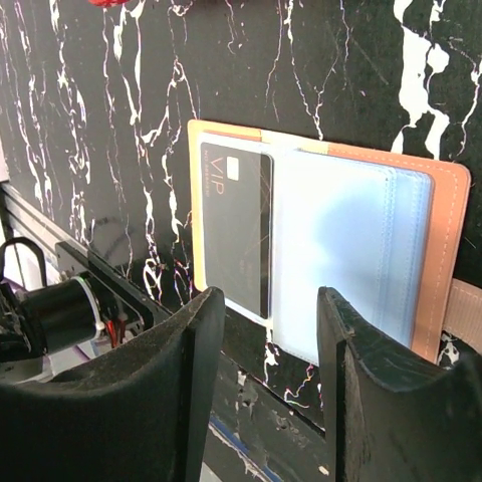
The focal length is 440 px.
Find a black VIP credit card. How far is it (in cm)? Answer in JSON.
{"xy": [234, 168], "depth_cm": 21.6}
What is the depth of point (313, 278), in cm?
19.0
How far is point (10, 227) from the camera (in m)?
0.646
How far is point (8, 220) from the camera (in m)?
0.642
